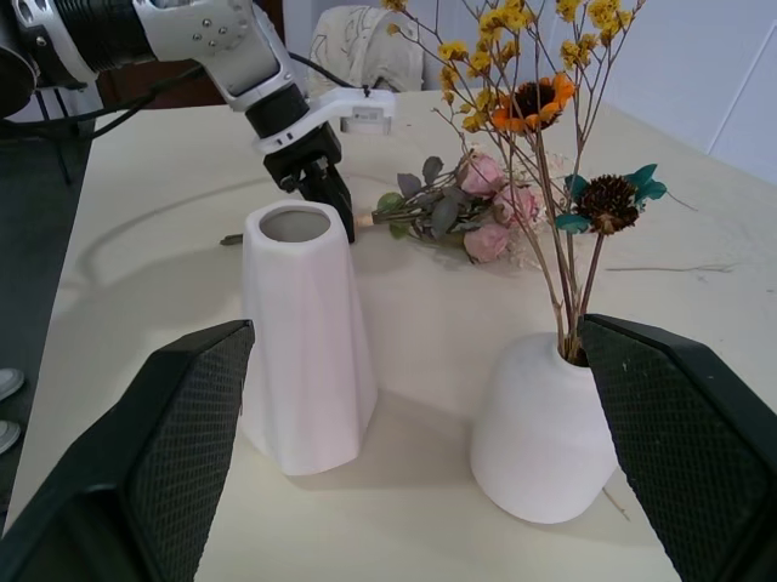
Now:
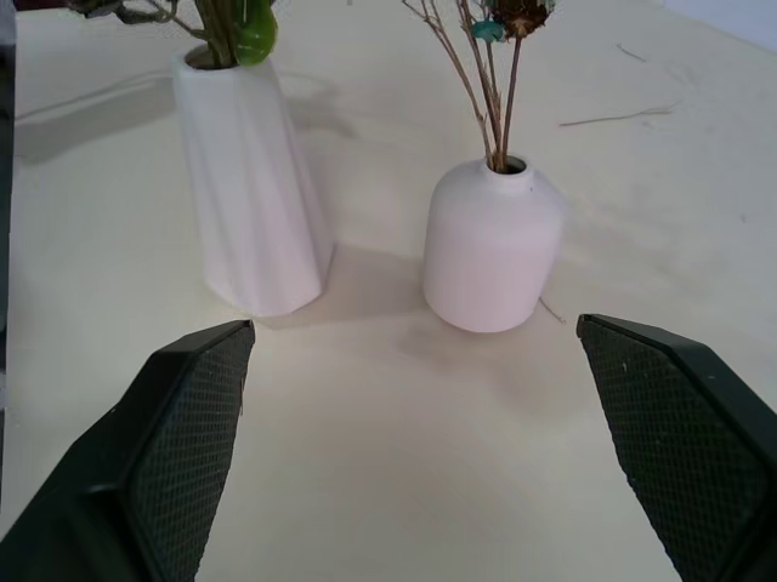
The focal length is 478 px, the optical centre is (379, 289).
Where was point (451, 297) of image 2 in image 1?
[502, 481]
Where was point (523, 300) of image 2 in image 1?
[586, 497]
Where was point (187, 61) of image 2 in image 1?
[261, 224]
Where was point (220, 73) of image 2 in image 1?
[291, 245]
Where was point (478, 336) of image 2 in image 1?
[528, 522]
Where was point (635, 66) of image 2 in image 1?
[687, 217]
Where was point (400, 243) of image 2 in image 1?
[444, 395]
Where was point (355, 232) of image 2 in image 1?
[397, 378]
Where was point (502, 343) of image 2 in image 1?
[555, 536]
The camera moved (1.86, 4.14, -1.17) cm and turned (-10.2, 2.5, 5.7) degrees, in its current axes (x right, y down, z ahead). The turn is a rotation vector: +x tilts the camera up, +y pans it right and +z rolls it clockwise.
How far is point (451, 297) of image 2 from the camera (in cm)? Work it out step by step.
Match in image 1: (502, 481)
Lens distortion: small
Corrected for the turn = (502, 481) rotated by (10.2, -2.5, -5.7) degrees = (488, 375)
Shift in y = 375 − 297 = 78 px
Pixels from centre = 375 − 289 = 86 px
Depth = (focal length × move down − pixels from centre × move ahead) ÷ shift = (478 × 4.14 − 86 × (-1.17)) ÷ 78 = (1978.92 − (-100.62)) ÷ 78 = 2079.54 ÷ 78 = 26.7 cm
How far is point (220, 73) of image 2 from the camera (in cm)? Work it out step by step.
Match in image 1: (291, 245)
Lens distortion: small
Corrected for the turn = (291, 245) rotated by (10.2, -2.5, -5.7) degrees = (258, 167)
Shift in y = 167 − 73 = 94 px
Pixels from centre = 167 − 289 = -122 px
Depth = (focal length × move down − pixels from centre × move ahead) ÷ shift = (478 × 4.14 − (-122) × (-1.17)) ÷ 94 = (1978.92 − 142.74) ÷ 94 = 1836.18 ÷ 94 = 19.5 cm
